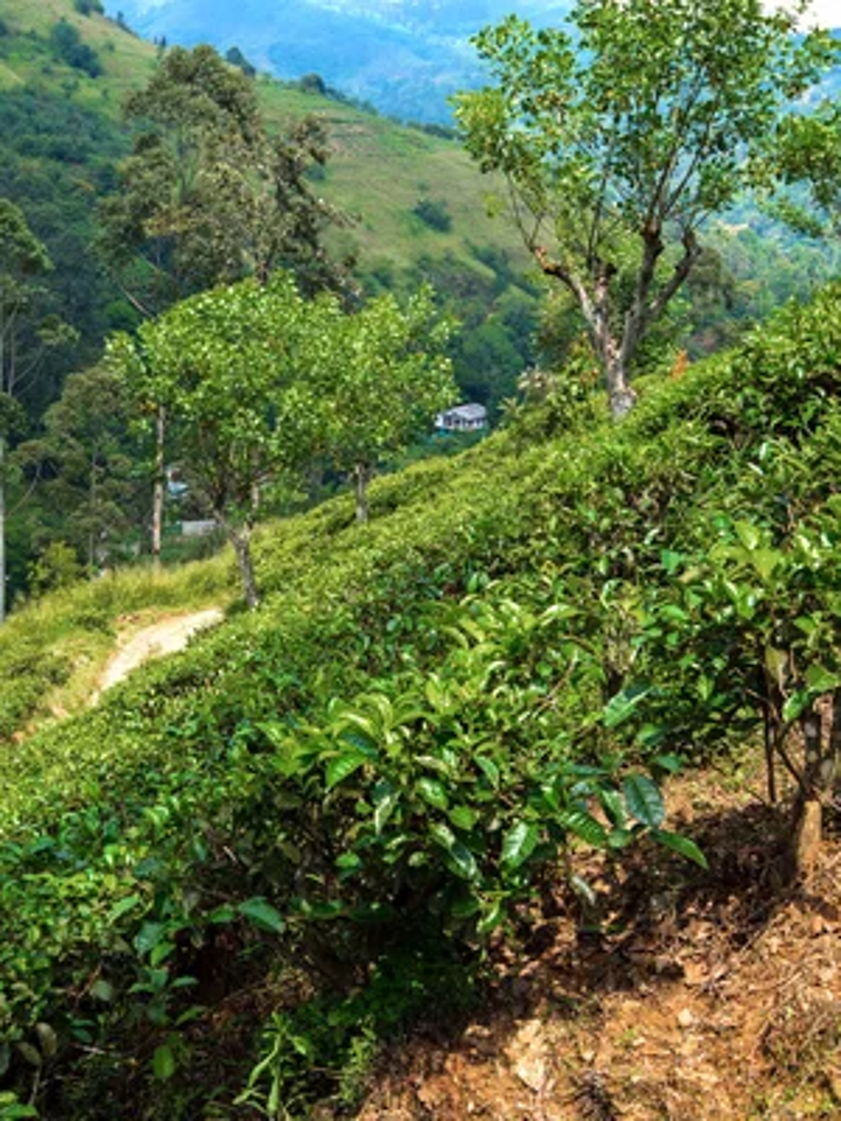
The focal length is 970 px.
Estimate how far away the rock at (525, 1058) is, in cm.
350.2
